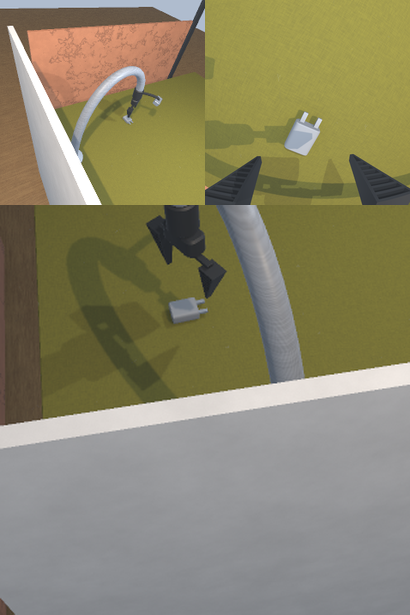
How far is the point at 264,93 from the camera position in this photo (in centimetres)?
22.0

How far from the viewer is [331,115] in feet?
0.761

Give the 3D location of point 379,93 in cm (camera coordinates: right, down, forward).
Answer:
(11.2, -1.4, 22.4)

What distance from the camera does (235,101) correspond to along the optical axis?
0.729 feet

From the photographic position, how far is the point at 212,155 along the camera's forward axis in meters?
0.250

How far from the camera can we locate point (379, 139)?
0.247m

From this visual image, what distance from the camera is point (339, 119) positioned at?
0.234 metres

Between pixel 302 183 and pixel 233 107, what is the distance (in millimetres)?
189

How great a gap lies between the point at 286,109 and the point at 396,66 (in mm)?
186

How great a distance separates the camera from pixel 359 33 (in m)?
0.199

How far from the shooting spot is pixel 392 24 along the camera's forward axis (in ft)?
0.639

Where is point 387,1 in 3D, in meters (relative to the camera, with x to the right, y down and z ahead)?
(0.127, -0.156, 0.185)

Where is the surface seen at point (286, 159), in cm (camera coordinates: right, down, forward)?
(-3.6, 9.9, 25.2)

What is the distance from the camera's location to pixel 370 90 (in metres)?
0.223
